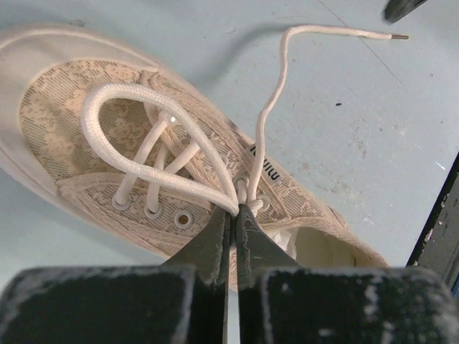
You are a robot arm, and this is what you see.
### Is the thin dark scratch located at (396, 77) situated farther than 50 cm from the tips of the gripper's fingers, straight-line? Return JSON.
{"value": false}

### Toward the thin dark scratch located at (396, 77), how far does the shoe located at (71, 104) need to go in each camera direction: left/right, up/down, forward/back? Answer in centimetres. Count left and down and forward as positive. Return JSON.
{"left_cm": -22.0, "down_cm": -5.2, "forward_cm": 12.4}

